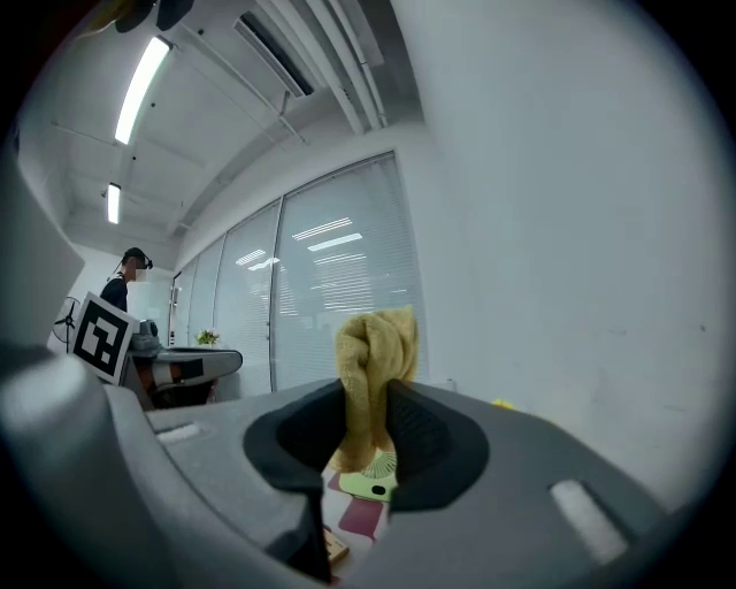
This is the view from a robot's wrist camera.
| the yellow cloth at 374,346 camera range | 10.0 cm |
| which nearer the spot at 252,301 or the spot at 431,379 | the spot at 431,379 |
| the spot at 299,227 or the spot at 421,269 nearer camera | the spot at 421,269 |
